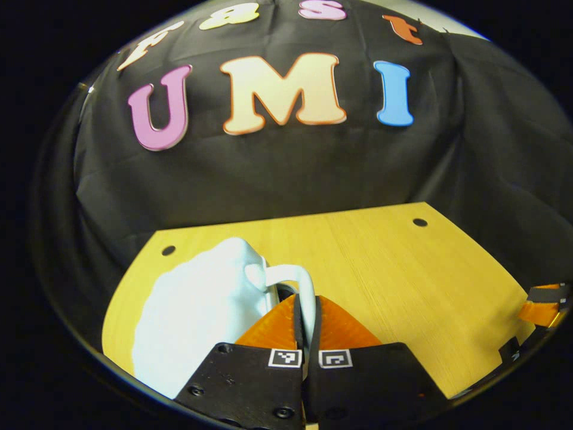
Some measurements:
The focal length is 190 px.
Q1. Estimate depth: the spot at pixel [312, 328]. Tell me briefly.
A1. Close to 9.5 cm.

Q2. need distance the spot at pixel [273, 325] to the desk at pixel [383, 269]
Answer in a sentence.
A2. That's roughly 36.4 cm.

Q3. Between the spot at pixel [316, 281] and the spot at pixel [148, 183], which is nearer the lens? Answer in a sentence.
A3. The spot at pixel [316, 281] sits closer.

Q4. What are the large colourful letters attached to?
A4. The colourful letters are on a black cloth backdrop.

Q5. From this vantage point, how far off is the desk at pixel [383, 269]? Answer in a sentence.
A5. The camera is 37.1 cm from the desk at pixel [383, 269].

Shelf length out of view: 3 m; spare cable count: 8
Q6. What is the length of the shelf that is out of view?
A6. 3 m

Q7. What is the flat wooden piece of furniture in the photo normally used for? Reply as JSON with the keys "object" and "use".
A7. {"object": "table", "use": "holding things on a flat surface for work or other activities"}

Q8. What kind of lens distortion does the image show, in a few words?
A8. Strong fisheye distortion

